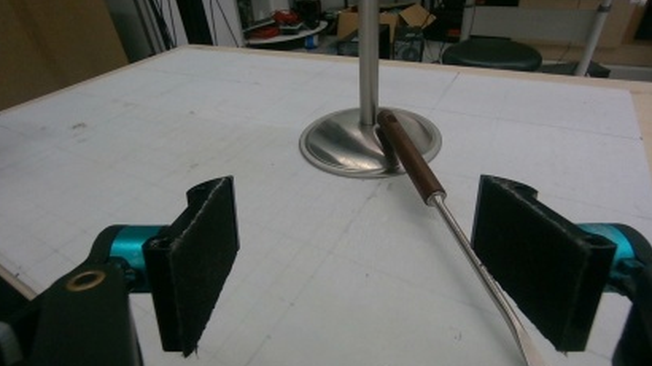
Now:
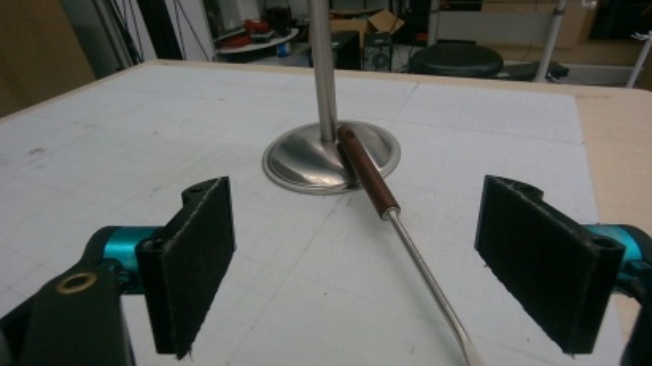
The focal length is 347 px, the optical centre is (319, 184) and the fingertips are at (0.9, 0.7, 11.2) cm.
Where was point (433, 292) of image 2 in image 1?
[483, 279]
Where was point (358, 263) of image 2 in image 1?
[401, 246]
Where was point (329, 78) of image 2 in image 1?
[374, 62]
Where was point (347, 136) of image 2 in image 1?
[389, 120]
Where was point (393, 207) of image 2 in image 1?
[439, 192]
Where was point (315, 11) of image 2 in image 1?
[365, 1]
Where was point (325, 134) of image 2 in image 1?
[365, 118]
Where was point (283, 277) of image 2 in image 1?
[323, 256]
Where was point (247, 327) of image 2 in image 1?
[287, 302]
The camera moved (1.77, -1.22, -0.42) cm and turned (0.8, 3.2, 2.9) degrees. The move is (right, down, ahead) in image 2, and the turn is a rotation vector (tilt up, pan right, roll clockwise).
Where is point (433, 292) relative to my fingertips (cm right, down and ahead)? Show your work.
Match in image 1: (483, 279)
Lens distortion: small
Corrected for the turn = (483, 279) rotated by (-0.8, -3.2, -2.9) degrees = (465, 274)
Disparity in x = 465 - 433 = 32 px
Pixels from centre = 465 - 319 = 146 px
Depth = (focal length * move right - pixels from centre * move ahead) / disparity = (347 * 1.77 - 146 * (-0.42)) / 32 = (614.19 - (-61.32)) / 32 = 675.51 / 32 = 21.1 cm
Right of the camera = (x - centre x) * depth / focal length = (433 - 319) * 21.1 / 347 = 6.9 cm
Down from the camera = (y - centre y) * depth / focal length = (292 - 184) * 21.1 / 347 = 6.6 cm
From the fingertips = (right, down, depth) - fingertips = (6.9, 6.6, 21.1) - (0.9, 0.7, 11.2) = (6.0, 5.9, 9.9) cm
Would closing now pinch that exact spot? no
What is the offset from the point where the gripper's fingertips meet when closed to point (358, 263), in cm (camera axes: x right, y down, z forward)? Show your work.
Match in image 1: (401, 246)
Lens distortion: small
Corrected for the turn = (401, 246) rotated by (-0.8, -3.2, -2.9) degrees = (384, 247)
Disparity in x = 384 - 358 = 26 px
Pixels from centre = 384 - 319 = 65 px
Depth = (focal length * move right - pixels from centre * move ahead) / disparity = (347 * 1.77 - 65 * (-0.42)) / 26 = (614.19 - (-27.3)) / 26 = 641.49 / 26 = 24.7 cm
Right of the camera = (x - centre x) * depth / focal length = (358 - 319) * 24.7 / 347 = 2.8 cm
Down from the camera = (y - centre y) * depth / focal length = (263 - 184) * 24.7 / 347 = 5.6 cm
From the fingertips = (right, down, depth) - fingertips = (2.8, 5.6, 24.7) - (0.9, 0.7, 11.2) = (1.9, 4.9, 13.5) cm
Would closing now pinch that exact spot? no
